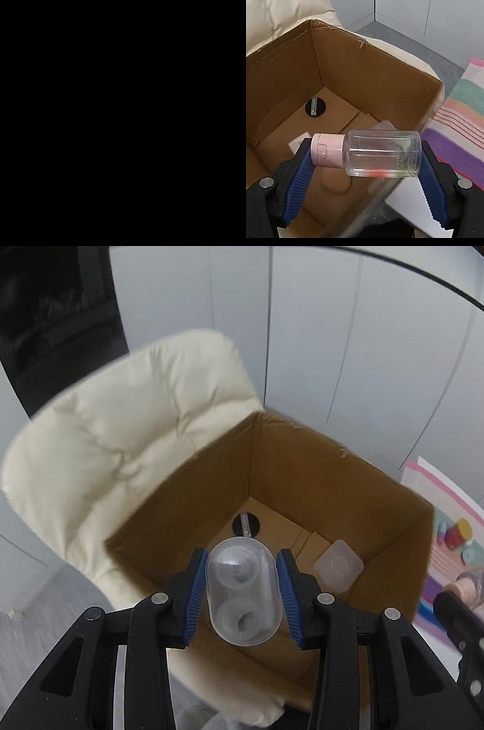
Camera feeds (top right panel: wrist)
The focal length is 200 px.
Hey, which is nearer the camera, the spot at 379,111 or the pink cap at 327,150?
The pink cap at 327,150.
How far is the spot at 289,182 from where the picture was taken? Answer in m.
Approximately 0.078 m.
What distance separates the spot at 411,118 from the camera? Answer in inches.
Approximately 14.7 in.
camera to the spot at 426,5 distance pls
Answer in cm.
Approximately 96.8 cm.
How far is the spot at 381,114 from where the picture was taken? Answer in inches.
Approximately 17.3 in.
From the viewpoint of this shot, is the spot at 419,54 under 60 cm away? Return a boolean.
False
